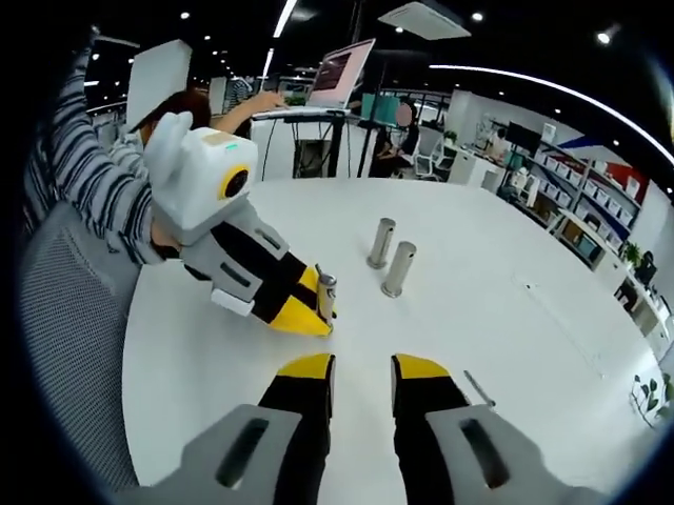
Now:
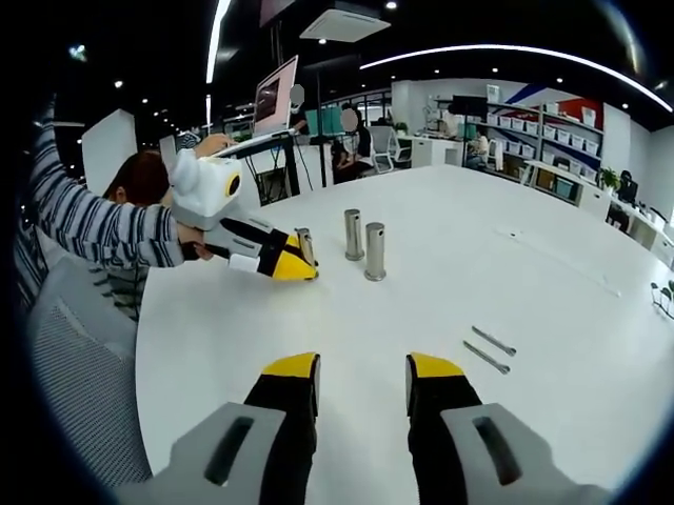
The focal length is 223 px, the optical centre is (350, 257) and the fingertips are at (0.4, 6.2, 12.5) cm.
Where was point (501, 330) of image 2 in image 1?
[488, 379]
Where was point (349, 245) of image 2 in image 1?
[373, 252]
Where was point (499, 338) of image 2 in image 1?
[484, 388]
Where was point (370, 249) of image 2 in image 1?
[395, 265]
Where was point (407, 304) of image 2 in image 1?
[413, 330]
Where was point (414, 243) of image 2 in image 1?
[436, 267]
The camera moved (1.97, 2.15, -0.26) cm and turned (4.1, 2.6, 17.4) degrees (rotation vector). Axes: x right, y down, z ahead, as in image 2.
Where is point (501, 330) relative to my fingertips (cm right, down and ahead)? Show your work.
In image 1: (488, 379)
Lens distortion: too large to triangulate
Depth: about 17.7 cm
Right of the camera: about 15.2 cm
Down from the camera: about 7.4 cm
Offset = (right, down, depth) - fingertips = (15.2, 7.4, 17.7) - (0.4, 6.2, 12.5) = (14.8, 1.2, 5.2) cm
Would the fingertips close on that exact spot? no
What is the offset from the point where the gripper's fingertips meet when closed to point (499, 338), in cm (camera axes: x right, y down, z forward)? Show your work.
In image 1: (484, 388)
Lens distortion: too large to triangulate
Depth: about 17.0 cm
Right of the camera: about 14.5 cm
Down from the camera: about 7.9 cm
Offset = (right, down, depth) - fingertips = (14.5, 7.9, 17.0) - (0.4, 6.2, 12.5) = (14.1, 1.7, 4.5) cm
Would the fingertips close on that exact spot? no
